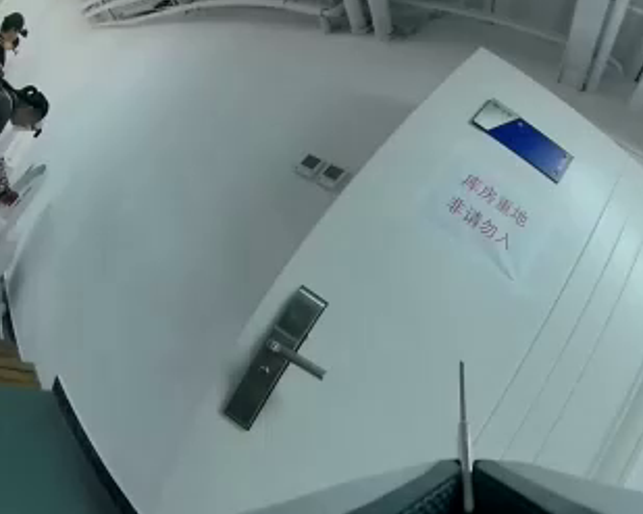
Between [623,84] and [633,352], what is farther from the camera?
[623,84]

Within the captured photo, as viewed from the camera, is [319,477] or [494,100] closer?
[319,477]

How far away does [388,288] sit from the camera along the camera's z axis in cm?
69.1

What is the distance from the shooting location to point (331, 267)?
2.394 feet

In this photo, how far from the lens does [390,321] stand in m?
0.67

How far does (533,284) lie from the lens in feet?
2.03

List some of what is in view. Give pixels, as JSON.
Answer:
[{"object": "key", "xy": [463, 425]}]

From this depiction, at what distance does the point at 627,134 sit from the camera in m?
0.75

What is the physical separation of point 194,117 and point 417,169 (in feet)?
4.27

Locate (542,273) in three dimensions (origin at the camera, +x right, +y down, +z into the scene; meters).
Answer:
(0.512, 0.024, 0.619)

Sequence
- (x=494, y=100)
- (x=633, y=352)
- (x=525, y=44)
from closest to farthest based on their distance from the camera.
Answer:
1. (x=633, y=352)
2. (x=494, y=100)
3. (x=525, y=44)

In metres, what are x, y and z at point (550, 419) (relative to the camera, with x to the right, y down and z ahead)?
(0.506, 0.377, 0.525)

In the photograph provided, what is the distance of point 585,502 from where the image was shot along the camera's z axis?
4.3 cm

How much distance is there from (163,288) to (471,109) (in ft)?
3.90

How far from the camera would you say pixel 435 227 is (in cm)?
70.2

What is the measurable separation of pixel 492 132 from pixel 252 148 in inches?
36.20

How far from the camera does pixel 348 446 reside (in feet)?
2.05

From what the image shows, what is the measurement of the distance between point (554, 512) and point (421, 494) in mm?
37
